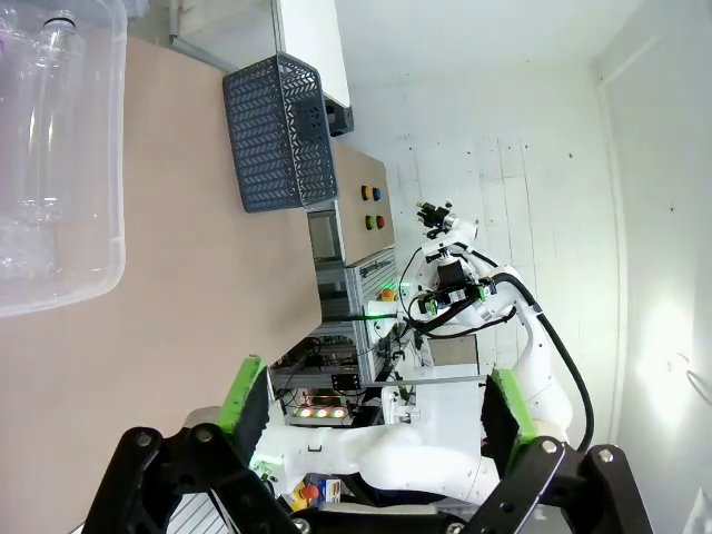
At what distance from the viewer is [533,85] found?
326.4 cm

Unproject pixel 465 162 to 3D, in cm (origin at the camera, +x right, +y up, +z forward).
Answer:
(102.6, 102.9, 359.0)

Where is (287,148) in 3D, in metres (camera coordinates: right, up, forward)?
(-0.124, 0.226, 0.702)

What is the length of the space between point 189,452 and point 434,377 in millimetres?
2145

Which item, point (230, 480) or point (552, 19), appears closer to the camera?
point (230, 480)

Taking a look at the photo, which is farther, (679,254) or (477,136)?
(477,136)

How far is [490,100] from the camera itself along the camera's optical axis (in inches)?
134.38

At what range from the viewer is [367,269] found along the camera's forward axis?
7.344 feet

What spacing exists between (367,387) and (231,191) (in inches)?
60.50

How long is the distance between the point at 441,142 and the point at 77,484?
376.9 cm

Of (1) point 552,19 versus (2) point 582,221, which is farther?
(2) point 582,221

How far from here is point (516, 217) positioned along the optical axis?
11.629ft

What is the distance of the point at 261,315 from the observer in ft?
2.56

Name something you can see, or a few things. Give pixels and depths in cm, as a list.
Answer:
- bottle (45, 124): 34.2 cm
- lattice basket (278, 132): 70.2 cm

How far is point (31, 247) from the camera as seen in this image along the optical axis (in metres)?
0.33

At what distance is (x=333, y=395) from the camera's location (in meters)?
2.06

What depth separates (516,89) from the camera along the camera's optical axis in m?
3.32

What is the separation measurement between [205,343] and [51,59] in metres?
0.48
